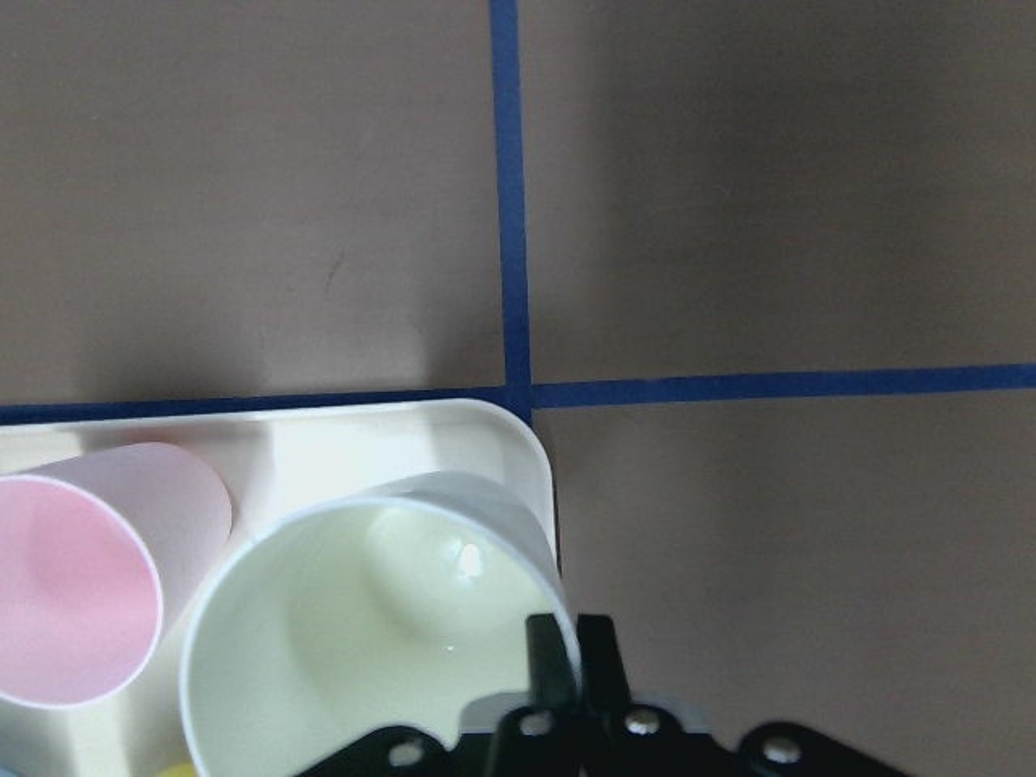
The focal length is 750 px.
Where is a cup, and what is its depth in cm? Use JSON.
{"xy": [99, 546], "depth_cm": 29.3}
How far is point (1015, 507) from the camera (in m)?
0.304
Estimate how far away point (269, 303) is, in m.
0.291
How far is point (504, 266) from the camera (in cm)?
28.7
